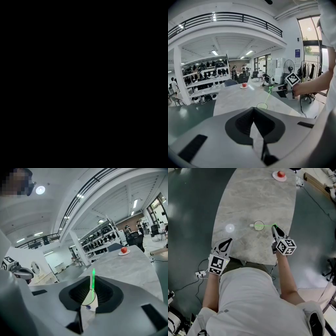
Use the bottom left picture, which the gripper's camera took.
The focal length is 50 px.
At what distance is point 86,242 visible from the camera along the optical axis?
2683mm

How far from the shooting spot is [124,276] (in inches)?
9.26

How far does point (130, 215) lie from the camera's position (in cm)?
301.5

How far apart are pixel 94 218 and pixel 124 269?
355.7 centimetres

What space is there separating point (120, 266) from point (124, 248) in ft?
0.95

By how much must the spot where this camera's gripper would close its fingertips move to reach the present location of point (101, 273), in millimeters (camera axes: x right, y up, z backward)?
(140, -148, -310)

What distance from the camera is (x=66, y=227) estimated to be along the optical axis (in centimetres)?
283.2

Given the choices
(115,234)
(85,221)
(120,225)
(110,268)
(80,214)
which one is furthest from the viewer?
(120,225)

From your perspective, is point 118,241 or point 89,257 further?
point 89,257

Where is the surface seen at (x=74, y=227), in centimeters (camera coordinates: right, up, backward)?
(-58.5, 139.9, -270.7)

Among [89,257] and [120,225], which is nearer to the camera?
[89,257]

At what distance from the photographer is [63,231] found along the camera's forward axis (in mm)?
3205

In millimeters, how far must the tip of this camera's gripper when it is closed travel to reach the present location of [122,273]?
311

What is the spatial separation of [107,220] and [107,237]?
90.3 cm

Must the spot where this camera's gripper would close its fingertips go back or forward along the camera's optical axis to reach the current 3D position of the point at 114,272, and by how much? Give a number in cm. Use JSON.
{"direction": "forward", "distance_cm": 21.0}

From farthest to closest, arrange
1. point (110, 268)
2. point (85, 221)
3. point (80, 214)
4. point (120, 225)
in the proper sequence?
point (120, 225) > point (85, 221) > point (80, 214) > point (110, 268)

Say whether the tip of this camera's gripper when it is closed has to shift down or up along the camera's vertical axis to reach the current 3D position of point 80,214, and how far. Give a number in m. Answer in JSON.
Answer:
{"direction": "up", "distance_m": 1.668}

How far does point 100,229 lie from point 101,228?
2.58 inches

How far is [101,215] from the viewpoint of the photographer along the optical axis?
254.0cm

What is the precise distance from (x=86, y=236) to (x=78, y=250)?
3.348 feet

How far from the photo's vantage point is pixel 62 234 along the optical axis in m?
3.55

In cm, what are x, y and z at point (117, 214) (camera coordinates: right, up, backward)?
(270.2, 321.5, -301.0)

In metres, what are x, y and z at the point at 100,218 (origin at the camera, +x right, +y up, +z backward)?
(1.177, 2.509, -3.185)

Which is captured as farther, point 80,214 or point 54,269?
point 54,269

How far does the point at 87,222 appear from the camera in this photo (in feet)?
10.71

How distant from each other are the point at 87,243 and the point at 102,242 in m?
0.85

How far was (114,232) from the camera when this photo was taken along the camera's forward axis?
1316 millimetres
